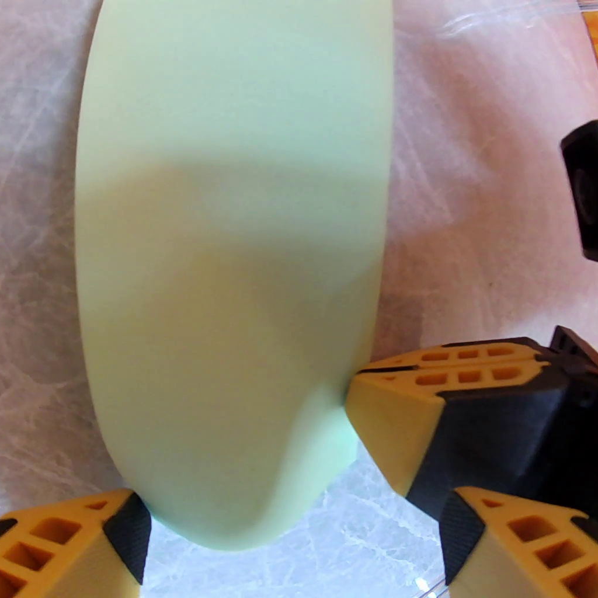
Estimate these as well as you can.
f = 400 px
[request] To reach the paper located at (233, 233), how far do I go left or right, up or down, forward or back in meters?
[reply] Left: 0.006 metres, up: 0.056 metres, forward: 0.037 metres.
